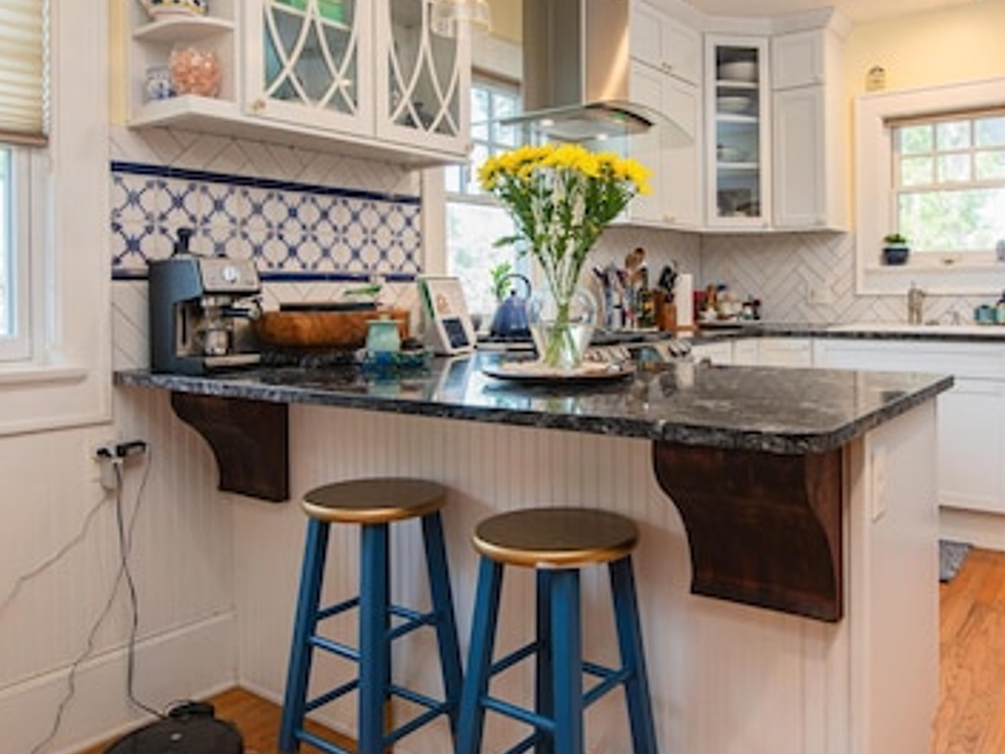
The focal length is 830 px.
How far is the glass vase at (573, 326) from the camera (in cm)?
188.0
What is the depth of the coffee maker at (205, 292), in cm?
210.7
